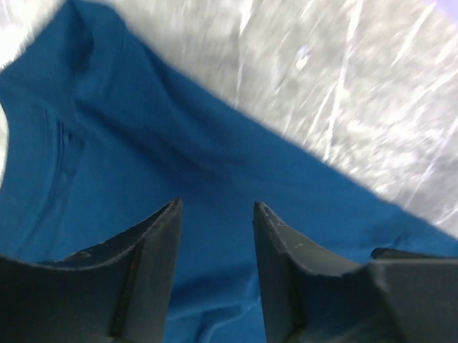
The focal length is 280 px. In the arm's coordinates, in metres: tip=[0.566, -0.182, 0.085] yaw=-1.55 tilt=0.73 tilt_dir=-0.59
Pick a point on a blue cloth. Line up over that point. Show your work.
Blue cloth: at (115, 135)
Going straight down, the gripper lands at: (182, 175)
Error right in the picture ≈ -0.042 m
Error up in the picture ≈ 0.032 m
Picture right, in the arm's axes = (cos(yaw), sin(yaw)) = (cos(-1.55), sin(-1.55)) = (0.021, -1.000)
Picture up, in the arm's axes = (-sin(yaw), cos(yaw)) = (1.000, 0.021)
Move = error right × picture right + error up × picture up = -0.042 × (0.021, -1.000) + 0.032 × (1.000, 0.021) = (0.031, 0.043) m
New position = tip + move = (0.566, -0.182) + (0.031, 0.043) = (0.597, -0.139) m
Distance to move = √(0.031² + 0.043²) = 0.053 m
Already lined up (within 0.02 m)? 0.053 ≥ 0.02, so no
